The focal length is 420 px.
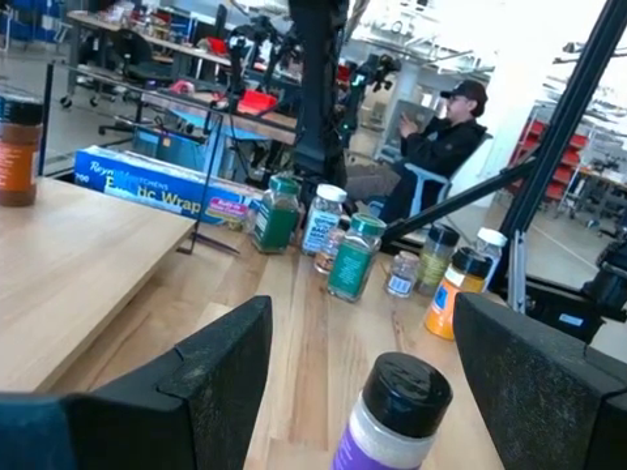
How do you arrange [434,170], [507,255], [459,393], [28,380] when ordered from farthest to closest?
[434,170] > [507,255] > [459,393] > [28,380]

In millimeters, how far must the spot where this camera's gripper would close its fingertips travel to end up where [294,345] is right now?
329

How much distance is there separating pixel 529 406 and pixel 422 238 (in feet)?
2.670

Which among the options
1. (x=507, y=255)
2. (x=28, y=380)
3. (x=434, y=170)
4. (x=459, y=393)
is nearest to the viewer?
(x=28, y=380)

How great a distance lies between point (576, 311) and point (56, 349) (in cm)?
85.4

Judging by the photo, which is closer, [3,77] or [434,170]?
[434,170]

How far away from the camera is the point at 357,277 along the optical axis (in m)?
0.537

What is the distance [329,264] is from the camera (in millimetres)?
612

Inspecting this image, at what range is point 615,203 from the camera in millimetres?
4152

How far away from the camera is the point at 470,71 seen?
394.1cm

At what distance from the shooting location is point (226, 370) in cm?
7.1

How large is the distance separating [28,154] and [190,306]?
21.2 cm

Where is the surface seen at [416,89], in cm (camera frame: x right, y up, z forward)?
(99.2, 140.5, 407.6)

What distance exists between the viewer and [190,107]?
82.38 inches

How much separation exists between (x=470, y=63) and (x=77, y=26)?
356.6cm

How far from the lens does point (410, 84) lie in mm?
4064

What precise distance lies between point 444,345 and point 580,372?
479mm

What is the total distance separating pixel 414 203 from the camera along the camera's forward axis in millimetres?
2262

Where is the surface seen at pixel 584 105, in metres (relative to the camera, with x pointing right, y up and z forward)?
(0.437, 0.209, 0.671)

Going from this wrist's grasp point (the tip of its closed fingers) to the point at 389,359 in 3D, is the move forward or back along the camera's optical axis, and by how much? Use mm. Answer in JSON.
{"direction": "forward", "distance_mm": 124}

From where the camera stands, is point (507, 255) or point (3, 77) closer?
point (507, 255)

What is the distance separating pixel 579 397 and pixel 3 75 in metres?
4.652

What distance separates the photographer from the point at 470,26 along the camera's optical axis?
3827mm

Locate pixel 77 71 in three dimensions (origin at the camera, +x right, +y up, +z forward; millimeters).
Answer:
(-2079, 1446, 3751)

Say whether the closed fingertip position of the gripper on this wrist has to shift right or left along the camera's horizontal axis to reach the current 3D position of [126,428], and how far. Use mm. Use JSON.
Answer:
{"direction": "left", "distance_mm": 31}

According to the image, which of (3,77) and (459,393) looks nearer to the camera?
(459,393)

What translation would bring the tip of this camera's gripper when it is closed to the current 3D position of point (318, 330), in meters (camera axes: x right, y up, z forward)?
(-0.007, -0.084, 0.351)
